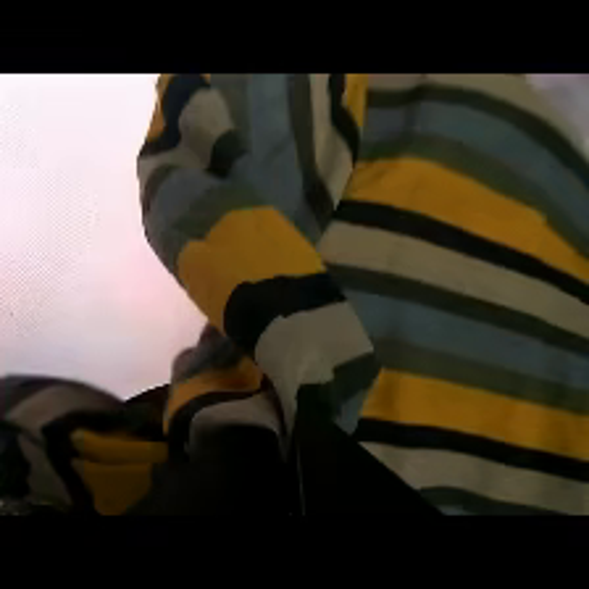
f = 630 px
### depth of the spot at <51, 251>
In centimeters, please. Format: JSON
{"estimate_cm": 29.6}

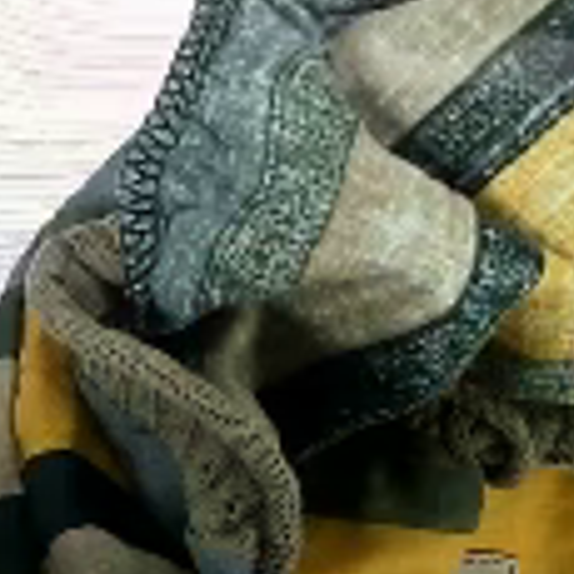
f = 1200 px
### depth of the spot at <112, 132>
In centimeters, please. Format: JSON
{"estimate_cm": 22.8}

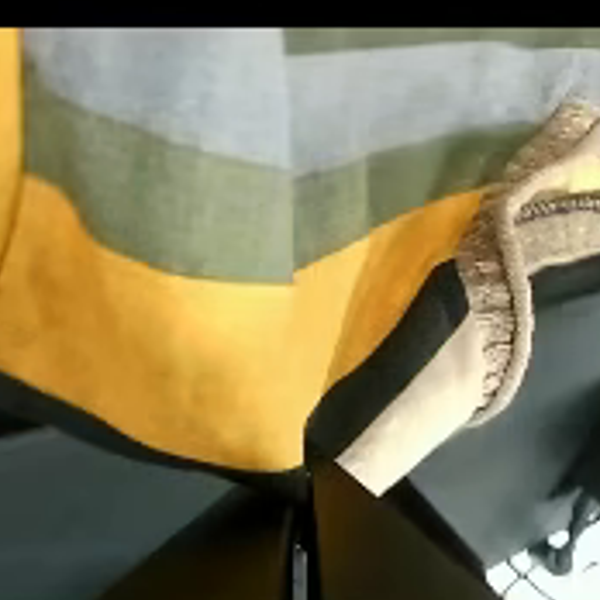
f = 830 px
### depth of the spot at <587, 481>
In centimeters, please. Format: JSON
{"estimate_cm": 49.8}

